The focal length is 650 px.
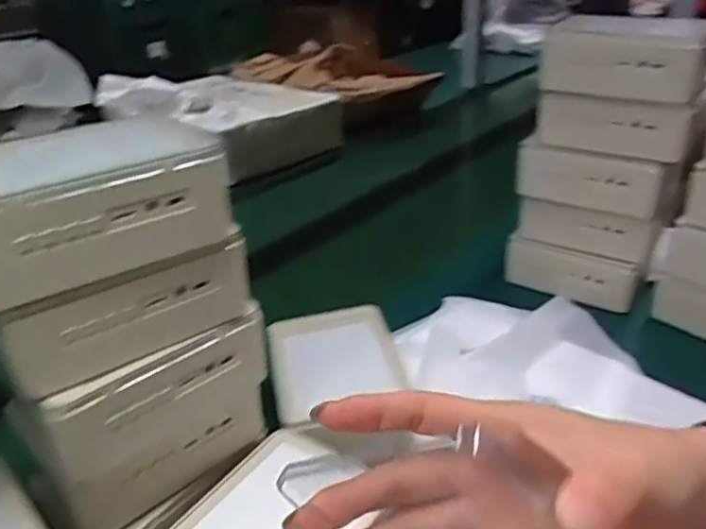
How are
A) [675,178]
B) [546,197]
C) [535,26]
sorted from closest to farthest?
[675,178], [546,197], [535,26]

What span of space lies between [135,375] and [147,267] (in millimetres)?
65

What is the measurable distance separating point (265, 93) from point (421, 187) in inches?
14.34

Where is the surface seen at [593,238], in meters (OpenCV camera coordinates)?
(0.248, -0.027, 0.691)

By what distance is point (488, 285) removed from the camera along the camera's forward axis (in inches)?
52.53

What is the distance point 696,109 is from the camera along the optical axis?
22.70 inches

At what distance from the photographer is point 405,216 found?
1280mm

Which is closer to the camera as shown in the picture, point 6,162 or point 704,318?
point 6,162

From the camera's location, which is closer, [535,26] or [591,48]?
[591,48]

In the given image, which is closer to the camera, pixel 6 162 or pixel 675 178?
pixel 6 162

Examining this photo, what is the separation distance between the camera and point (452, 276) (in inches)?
52.42

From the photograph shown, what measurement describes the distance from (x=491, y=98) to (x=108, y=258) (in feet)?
4.584

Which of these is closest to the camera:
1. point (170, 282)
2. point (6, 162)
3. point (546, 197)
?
point (6, 162)

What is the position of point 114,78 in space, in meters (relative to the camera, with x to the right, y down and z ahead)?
(-0.481, -0.375, 1.302)

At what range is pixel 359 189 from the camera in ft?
4.519

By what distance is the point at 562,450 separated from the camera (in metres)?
0.253

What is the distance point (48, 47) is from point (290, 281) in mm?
1750

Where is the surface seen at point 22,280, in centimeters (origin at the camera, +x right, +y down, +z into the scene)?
(-16.1, 0.8, 31.2)

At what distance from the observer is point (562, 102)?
25.29 inches

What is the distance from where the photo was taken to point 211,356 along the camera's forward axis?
0.399 m

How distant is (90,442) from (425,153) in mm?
1187

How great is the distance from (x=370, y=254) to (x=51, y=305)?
3.265 feet

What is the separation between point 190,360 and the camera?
0.391 m
